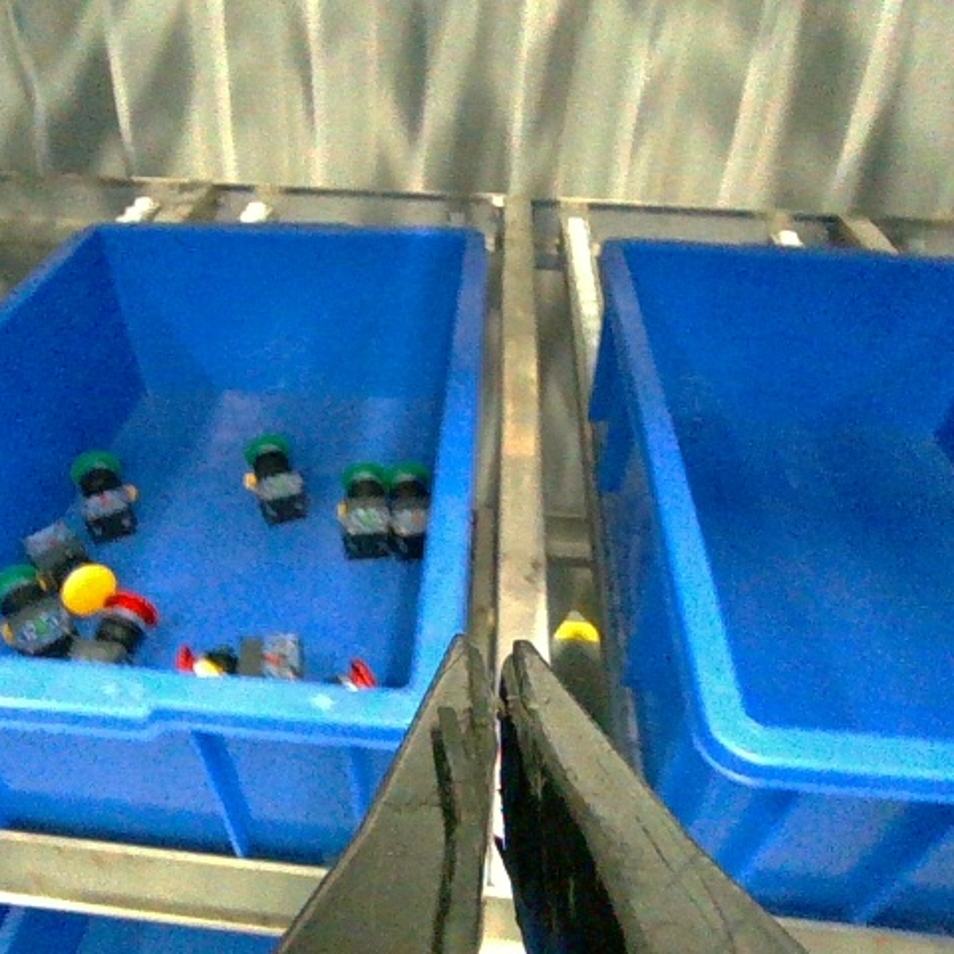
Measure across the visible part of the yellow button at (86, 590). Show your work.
Actual size ≈ 3.8 cm
Endpoints: (67, 610), (108, 569)
Size in the image = √((108 - 67)² + (610 - 569)²) = 58 px
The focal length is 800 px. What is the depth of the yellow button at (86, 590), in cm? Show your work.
Depth = focal length · actual size / size in the image = 800 · 3.8 / 58 = 52.4 cm
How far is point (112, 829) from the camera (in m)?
0.425
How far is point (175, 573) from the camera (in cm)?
59.6
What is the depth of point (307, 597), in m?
0.582
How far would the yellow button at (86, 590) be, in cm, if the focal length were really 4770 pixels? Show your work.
Depth = focal length · actual size / size in the image = 4770 · 3.8 / 58 = 312.5 cm
